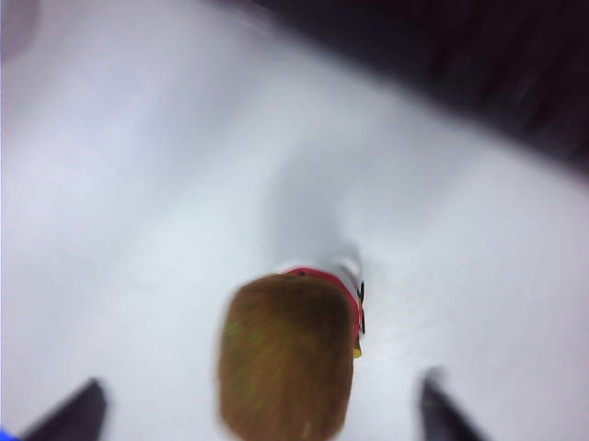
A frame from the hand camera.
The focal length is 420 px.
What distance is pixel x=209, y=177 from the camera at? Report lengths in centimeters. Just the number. 25.3
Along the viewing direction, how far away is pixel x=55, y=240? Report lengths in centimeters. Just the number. 27.4
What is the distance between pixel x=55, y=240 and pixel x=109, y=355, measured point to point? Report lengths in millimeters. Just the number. 84
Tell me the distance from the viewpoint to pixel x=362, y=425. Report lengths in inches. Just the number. 10.3
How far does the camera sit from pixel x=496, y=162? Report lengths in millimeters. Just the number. 228
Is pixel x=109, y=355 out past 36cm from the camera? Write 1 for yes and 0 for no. 0
